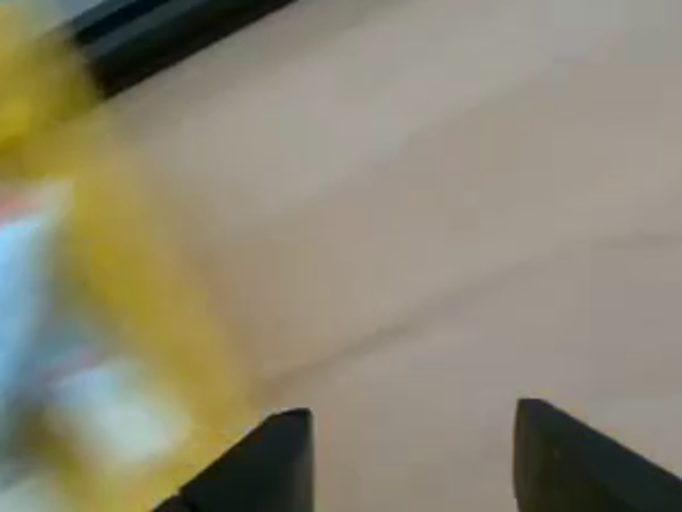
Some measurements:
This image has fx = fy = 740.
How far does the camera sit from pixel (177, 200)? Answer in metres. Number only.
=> 0.231
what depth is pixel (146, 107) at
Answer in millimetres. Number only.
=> 241
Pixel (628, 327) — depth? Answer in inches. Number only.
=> 7.6
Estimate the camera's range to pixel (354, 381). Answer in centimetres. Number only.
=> 20.4
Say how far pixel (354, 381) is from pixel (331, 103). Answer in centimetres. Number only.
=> 8.5
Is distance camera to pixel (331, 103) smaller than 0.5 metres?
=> Yep.
